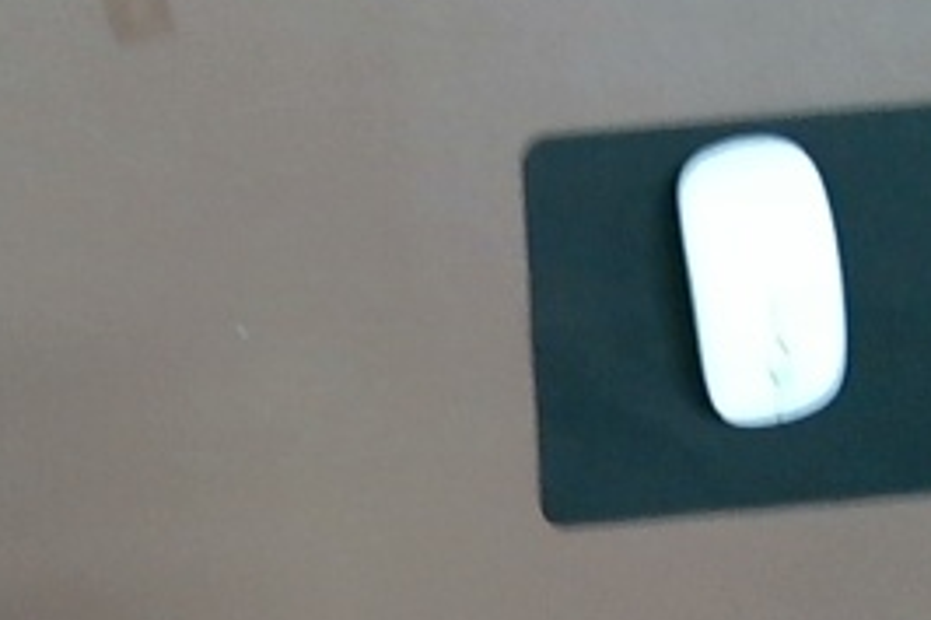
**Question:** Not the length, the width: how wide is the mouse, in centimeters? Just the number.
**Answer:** 6.0

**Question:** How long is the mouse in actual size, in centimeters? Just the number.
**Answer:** 11.6

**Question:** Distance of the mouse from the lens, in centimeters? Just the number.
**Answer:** 53.7

